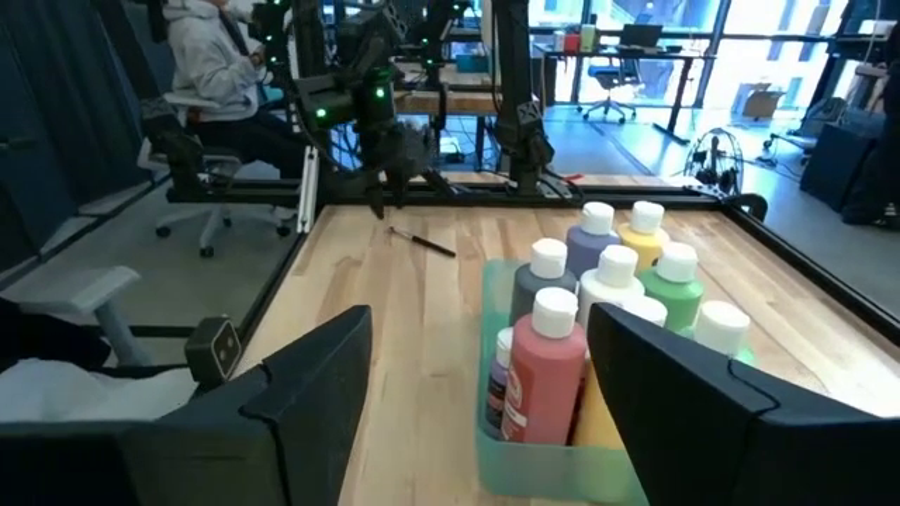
Q1. Up or down, and how much, to bring the fingers in line with the red bottle at pixel 549,335 in the wrist camera picture? Answer in inches. Reply in plain English.
A1. 3.9 inches down in the tool frame.

Q2. What distance along the pointing axis separates the jaws from the red bottle at pixel 549,335? Answer in inches. Reply in plain English.
A2. Looks like 6.2 inches.

Q3. Does reaching the red bottle at pixel 549,335 mean moving the hand left or right? Reply in plain English.
A3. That's right.

